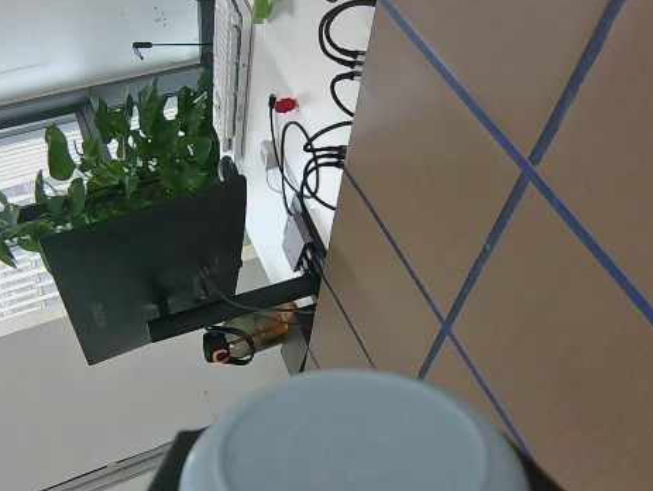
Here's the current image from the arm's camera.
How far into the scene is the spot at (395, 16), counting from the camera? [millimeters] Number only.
597
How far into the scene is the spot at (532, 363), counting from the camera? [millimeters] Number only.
572
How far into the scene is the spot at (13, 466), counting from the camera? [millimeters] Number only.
2264
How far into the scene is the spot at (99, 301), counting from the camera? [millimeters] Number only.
1075
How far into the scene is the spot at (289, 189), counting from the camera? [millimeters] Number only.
1248
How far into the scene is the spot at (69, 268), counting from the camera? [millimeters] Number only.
971
